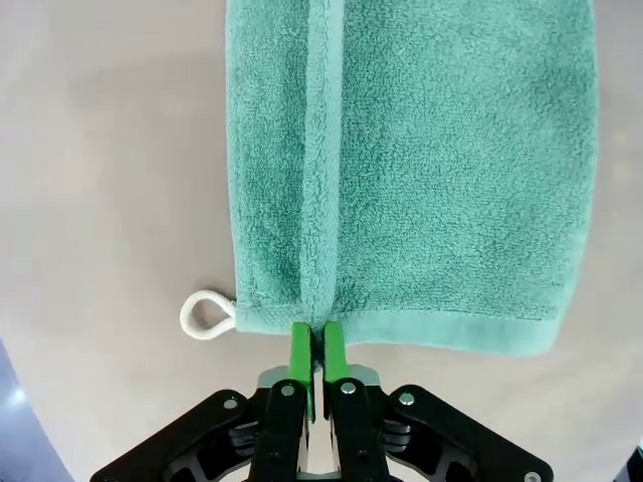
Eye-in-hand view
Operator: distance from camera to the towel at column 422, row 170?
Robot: Close to 6.0 in.
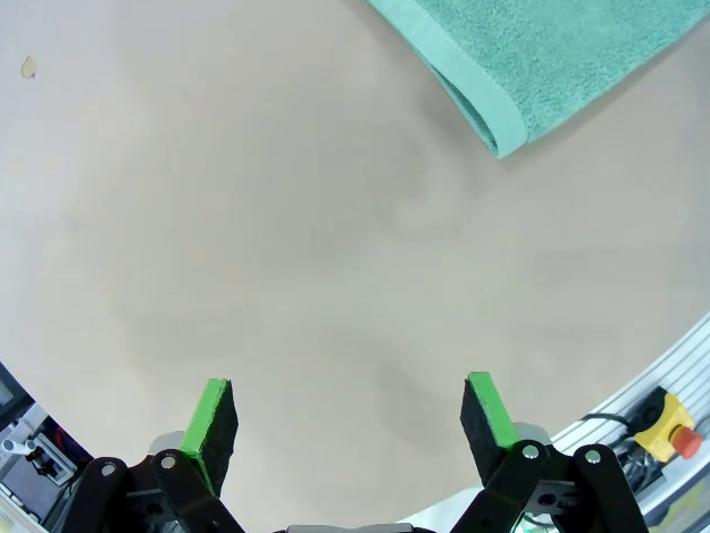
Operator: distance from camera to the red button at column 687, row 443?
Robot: Close to 14.4 in.
